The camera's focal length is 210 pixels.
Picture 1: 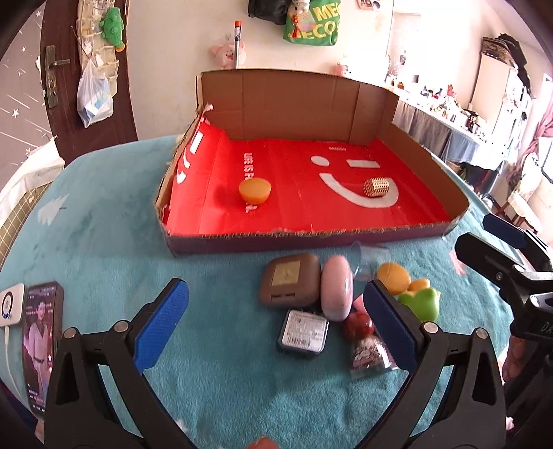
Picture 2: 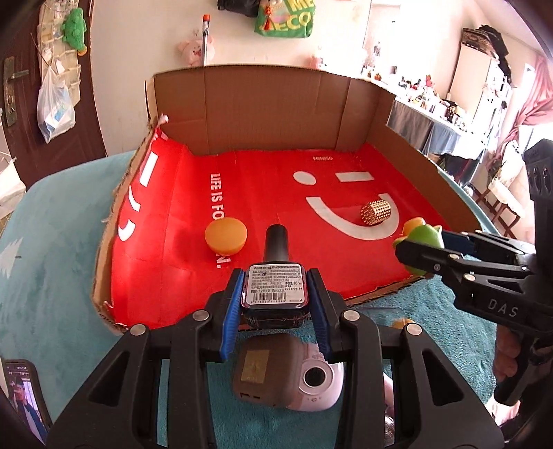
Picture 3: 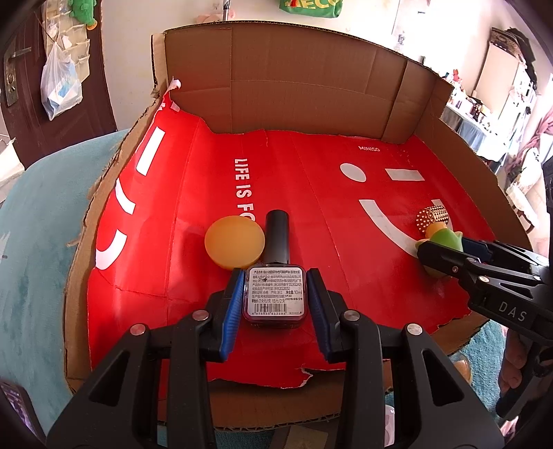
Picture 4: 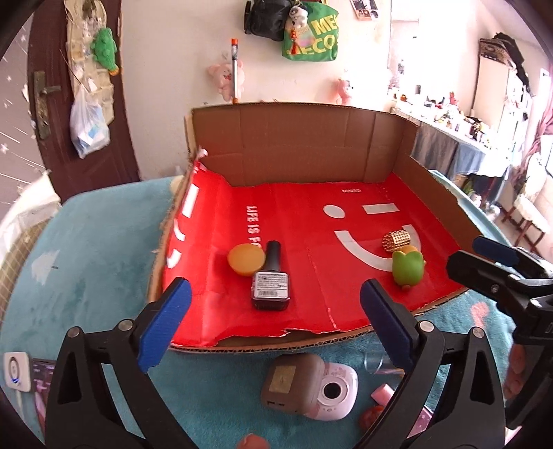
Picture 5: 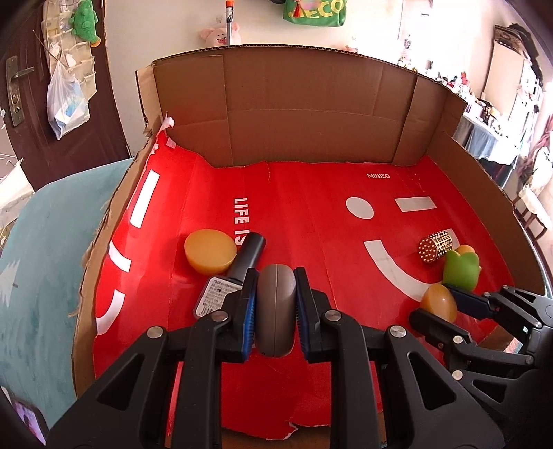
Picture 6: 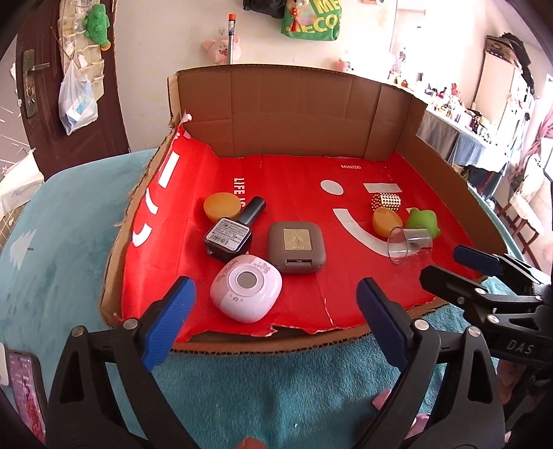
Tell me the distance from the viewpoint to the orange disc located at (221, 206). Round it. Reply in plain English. It's 20 cm away.
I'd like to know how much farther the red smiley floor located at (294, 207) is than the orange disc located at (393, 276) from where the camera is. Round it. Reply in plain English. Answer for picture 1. About 8 cm.
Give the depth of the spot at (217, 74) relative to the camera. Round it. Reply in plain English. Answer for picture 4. I'd say 94 cm.
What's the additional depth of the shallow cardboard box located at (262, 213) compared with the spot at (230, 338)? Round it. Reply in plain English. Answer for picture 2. It's 15 cm farther away.
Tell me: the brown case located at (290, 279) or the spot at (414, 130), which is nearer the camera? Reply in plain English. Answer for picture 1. Should be the brown case located at (290, 279).
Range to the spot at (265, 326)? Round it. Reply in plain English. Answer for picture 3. Estimated at 11 cm.
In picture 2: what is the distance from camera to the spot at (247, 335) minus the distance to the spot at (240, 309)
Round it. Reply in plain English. It's 5 cm deeper.
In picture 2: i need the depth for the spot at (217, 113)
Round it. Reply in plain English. Estimated at 26 cm.
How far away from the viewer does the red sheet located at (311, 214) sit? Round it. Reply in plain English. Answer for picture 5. I'd say 19 cm.
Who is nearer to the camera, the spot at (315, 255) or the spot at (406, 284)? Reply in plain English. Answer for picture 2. Looks like the spot at (406, 284).
